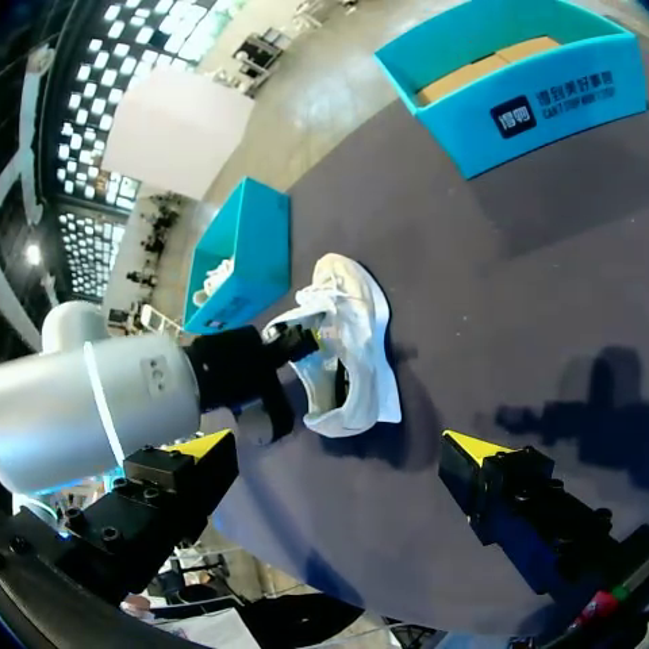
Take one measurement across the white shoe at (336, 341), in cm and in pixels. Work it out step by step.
Actual span ~ 20.5 cm
Endpoints: (311, 285), (374, 424)
Span in the image = sqrt((374 - 311)**2 + (424 - 285)**2) = 153 px
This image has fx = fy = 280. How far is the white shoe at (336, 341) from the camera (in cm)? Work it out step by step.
Distance from the camera = focal length * actual span / span in the image = 280 * 20.5 / 153 = 37.5 cm
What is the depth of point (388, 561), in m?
0.32
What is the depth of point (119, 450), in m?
0.14
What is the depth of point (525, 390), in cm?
25.5
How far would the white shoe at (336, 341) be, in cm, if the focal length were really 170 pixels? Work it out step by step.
Distance from the camera = focal length * actual span / span in the image = 170 * 20.5 / 153 = 22.8 cm
